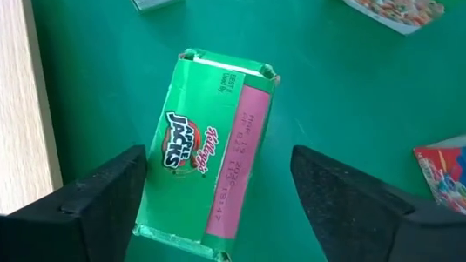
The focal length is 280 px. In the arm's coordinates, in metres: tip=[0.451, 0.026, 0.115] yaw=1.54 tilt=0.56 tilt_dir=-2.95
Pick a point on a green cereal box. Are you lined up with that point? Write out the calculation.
Green cereal box: pixel (210, 131)
Where the gripper would land: (220, 157)
Error right in the image ≈ -0.002 m
Error up in the image ≈ 0.009 m
Image right, in the arm's axes = (cos(yaw), sin(yaw)) = (cos(1.54), sin(1.54)) = (0.031, 1.000)
Image up, in the arm's axes = (-sin(yaw), cos(yaw)) = (-1.000, 0.031)
Move = error right × image right + error up × image up = -0.002 × (0.031, 1.000) + 0.009 × (-1.000, 0.031) = (-0.009, -0.002) m
Goal = tip + move = (0.451, 0.026) + (-0.009, -0.002) = (0.442, 0.024) m
Length of the move = √((-0.009)² + (-0.002)²) = 0.009 m
Lined up (within 0.02 m)? 0.009 < 0.02, so yes
